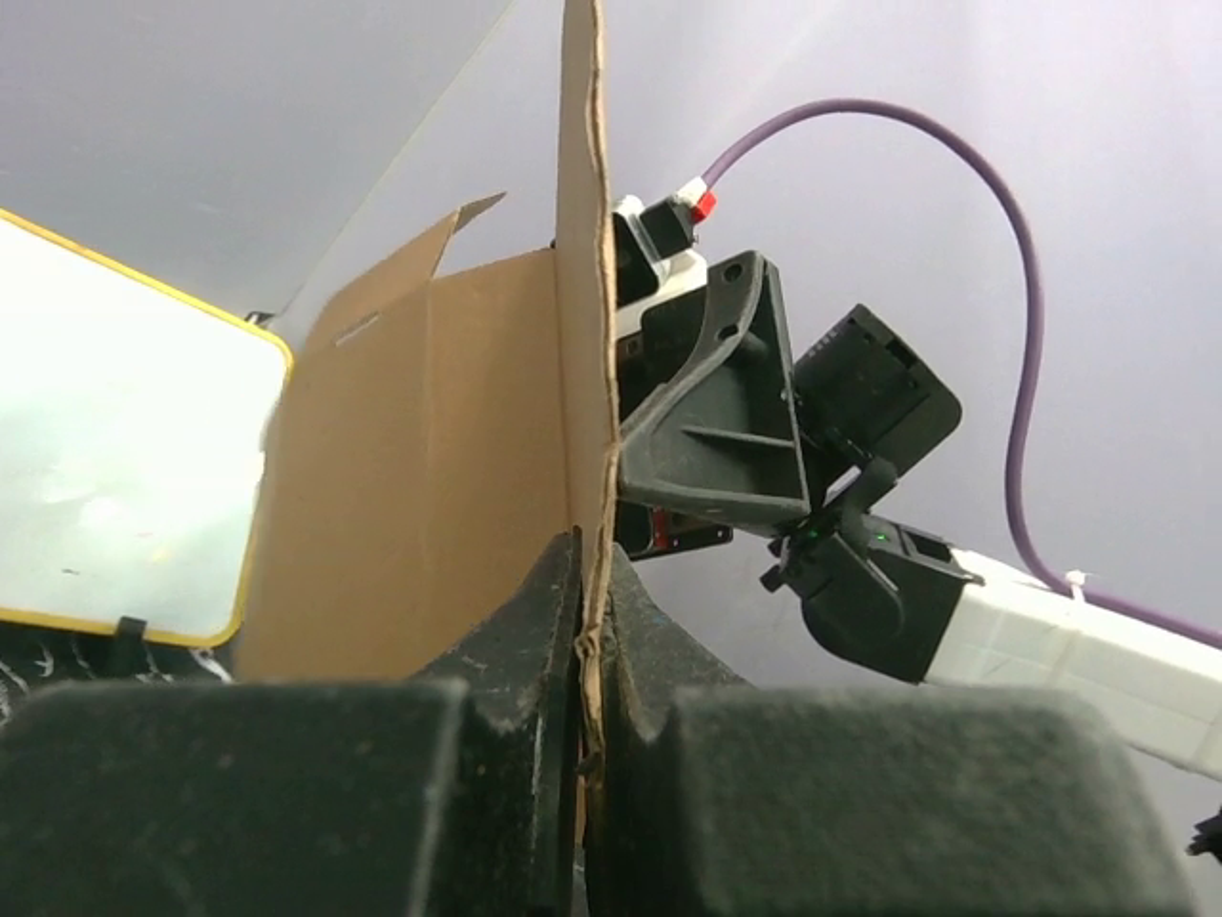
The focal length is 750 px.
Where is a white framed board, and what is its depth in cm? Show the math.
Pixel: (138, 392)
Opposite edges: (98, 632), (147, 278)
Size in the image = sqrt((147 - 98)**2 + (632 - 278)**2) = 357 px
True size ~ 21.1 cm
Distance from the camera = focal length * true size / size in the image = 750 * 21.1 / 357 = 44.3 cm
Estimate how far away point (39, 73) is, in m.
0.47
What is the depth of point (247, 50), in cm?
56.2
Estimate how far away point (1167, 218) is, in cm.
57.1
